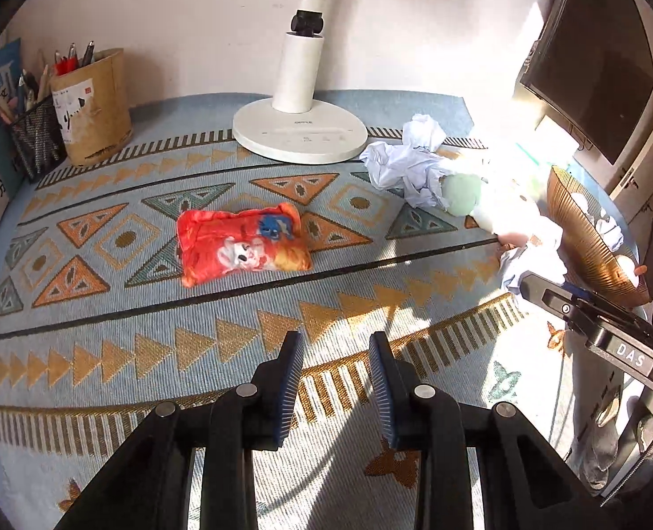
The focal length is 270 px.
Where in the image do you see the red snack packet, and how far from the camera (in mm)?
(244, 246), 157 mm

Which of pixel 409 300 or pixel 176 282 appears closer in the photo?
pixel 176 282

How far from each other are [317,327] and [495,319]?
146 millimetres

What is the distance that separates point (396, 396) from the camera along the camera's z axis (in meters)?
0.07

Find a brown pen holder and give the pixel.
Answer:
(93, 106)

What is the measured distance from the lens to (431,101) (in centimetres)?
38.9

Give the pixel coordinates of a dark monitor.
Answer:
(599, 61)

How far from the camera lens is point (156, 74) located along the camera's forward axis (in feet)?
0.78

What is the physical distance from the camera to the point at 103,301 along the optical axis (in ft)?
0.45

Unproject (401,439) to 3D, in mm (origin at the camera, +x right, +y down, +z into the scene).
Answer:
(20, 47, 61)

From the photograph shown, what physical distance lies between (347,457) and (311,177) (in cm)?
22.1

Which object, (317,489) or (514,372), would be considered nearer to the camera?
(317,489)

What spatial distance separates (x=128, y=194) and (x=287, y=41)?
222mm

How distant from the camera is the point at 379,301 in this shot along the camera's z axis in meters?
0.18

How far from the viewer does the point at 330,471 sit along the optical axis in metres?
0.11

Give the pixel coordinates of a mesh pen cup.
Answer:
[37,139]

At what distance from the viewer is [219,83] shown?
28.7cm

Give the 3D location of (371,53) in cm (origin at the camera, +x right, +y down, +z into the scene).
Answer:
(6.3, -31.0, 30.8)

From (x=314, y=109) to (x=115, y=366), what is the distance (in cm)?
33.4

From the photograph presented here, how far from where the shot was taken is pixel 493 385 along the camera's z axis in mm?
154

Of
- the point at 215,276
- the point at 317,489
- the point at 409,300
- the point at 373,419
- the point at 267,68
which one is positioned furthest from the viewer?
the point at 267,68
